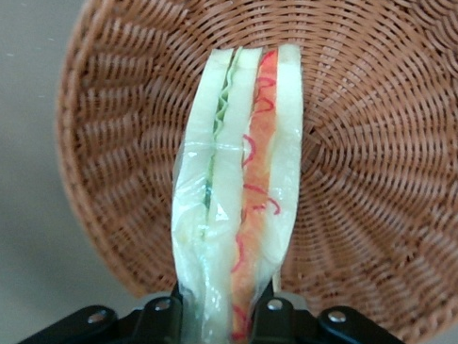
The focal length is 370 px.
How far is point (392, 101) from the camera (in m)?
0.232
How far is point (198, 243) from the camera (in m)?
0.134
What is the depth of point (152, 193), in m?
0.276
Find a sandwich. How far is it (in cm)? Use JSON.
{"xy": [236, 211], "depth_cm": 13.9}
